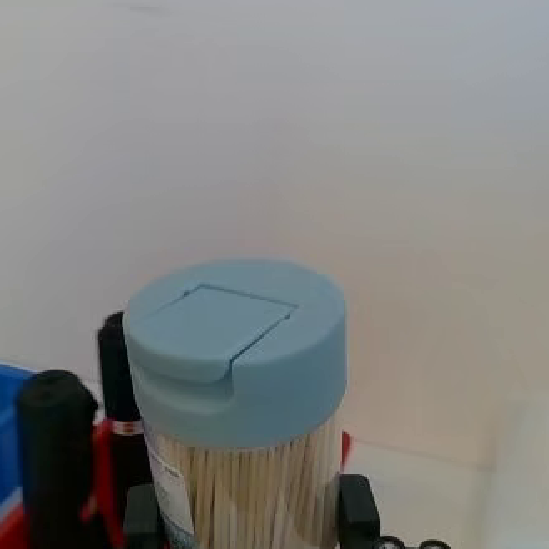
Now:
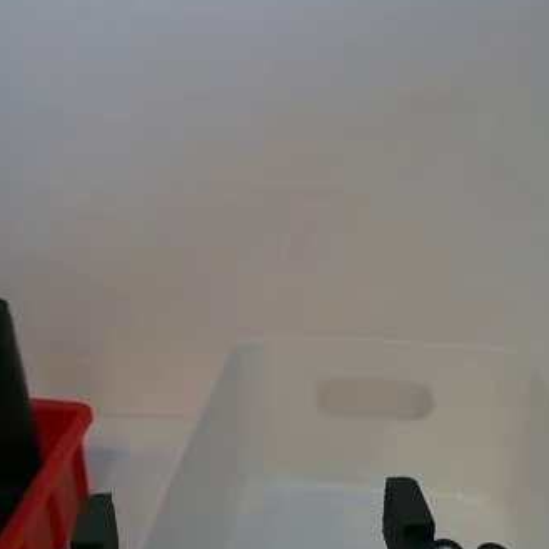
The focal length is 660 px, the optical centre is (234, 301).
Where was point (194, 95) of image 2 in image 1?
[494, 140]
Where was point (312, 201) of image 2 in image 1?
out of view
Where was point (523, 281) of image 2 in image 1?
out of view
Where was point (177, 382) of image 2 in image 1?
[413, 416]
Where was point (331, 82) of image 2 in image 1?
out of view
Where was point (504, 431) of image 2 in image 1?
out of view
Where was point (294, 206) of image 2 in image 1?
out of view
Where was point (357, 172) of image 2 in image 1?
out of view
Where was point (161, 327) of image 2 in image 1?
[408, 361]
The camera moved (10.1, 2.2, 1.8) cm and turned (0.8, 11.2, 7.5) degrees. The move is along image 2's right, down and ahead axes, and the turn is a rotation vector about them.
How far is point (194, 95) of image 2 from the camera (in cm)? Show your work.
Match in image 1: (494, 140)
Lens distortion: small
Corrected for the turn = (494, 140) rotated by (-0.8, -11.2, -7.5) degrees = (333, 135)
Shift in x = 333 - 194 = 139 px
Pixels from centre = 333 - 234 = 99 px
Depth = (focal length * move right - pixels from centre * move ahead) / shift = (660 * 10.1 - 99 * 1.8) / 139 = (6666 - 178.2) / 139 = 6487.8 / 139 = 46.7 cm
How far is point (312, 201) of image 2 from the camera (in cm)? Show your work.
Match in image 1: out of view, so can't triangulate
Depth ≈ 47.5 cm
